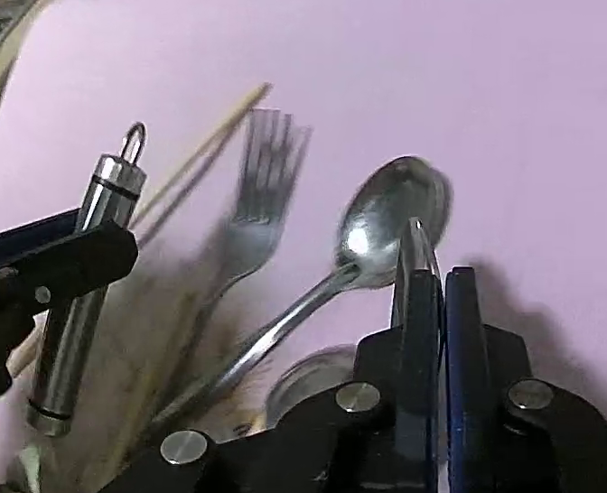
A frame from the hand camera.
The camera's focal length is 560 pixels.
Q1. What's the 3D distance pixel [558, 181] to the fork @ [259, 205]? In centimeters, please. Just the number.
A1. 11.1

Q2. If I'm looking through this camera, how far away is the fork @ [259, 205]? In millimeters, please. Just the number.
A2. 213

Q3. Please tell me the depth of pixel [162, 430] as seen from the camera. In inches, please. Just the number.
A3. 7.5

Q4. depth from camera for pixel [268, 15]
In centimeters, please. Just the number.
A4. 25.4

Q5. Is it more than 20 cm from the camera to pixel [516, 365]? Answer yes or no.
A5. No.

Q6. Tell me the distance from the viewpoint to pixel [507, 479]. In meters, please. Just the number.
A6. 0.070

